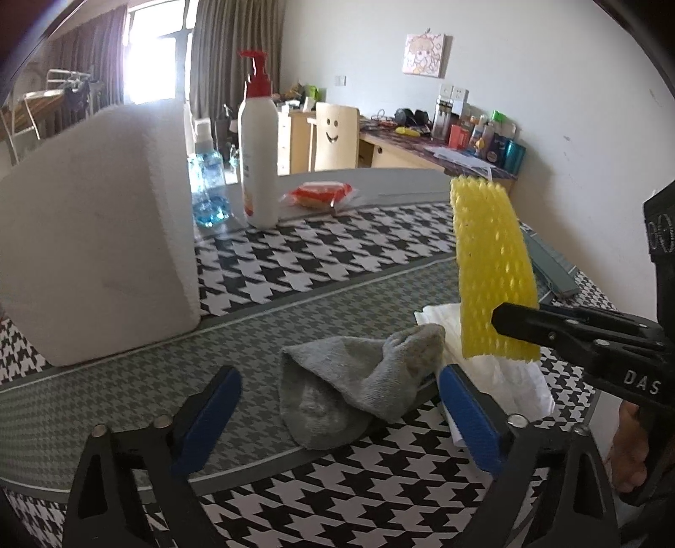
| more distant: the spot at (410, 455) or the spot at (403, 118) | The spot at (403, 118). |
| more distant: the spot at (394, 365) or the spot at (447, 232) | The spot at (447, 232). |
| more distant: the spot at (321, 334) or the spot at (446, 250) | The spot at (446, 250). |
| the spot at (410, 455) ↔ the spot at (446, 250) distance | 22.0 cm. |
| real distance the spot at (495, 161) to the spot at (321, 334) | 106.5 cm. |
| est. distance the spot at (447, 232) to the spot at (394, 365) | 23.2 cm. |
| the spot at (495, 161) distance from lens | 81.0 cm. |
